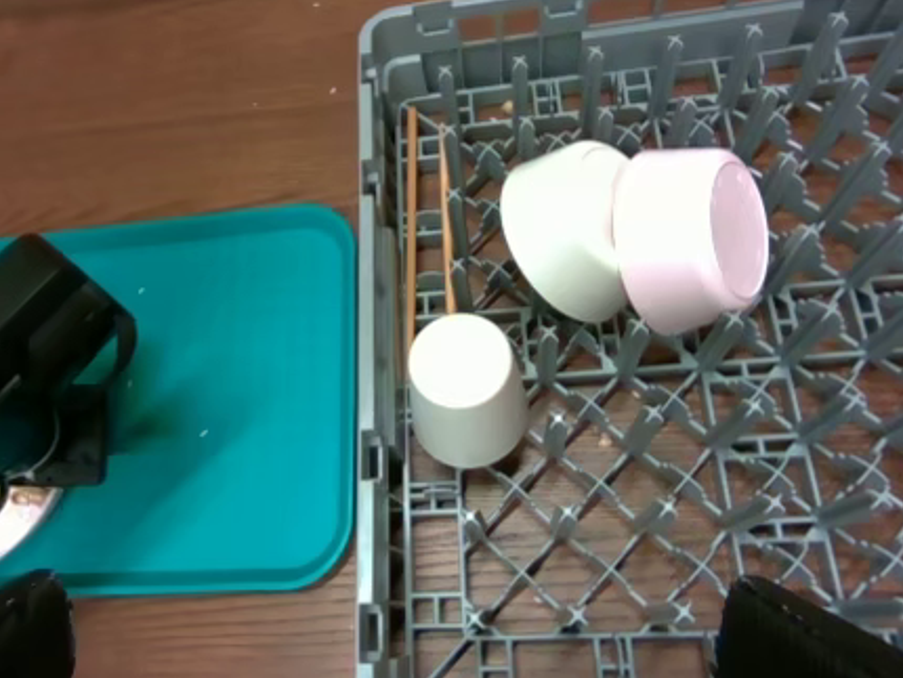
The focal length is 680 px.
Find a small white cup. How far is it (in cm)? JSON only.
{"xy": [467, 391], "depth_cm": 36.2}
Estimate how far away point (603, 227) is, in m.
0.398
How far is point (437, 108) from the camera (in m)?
0.571
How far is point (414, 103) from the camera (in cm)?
57.2
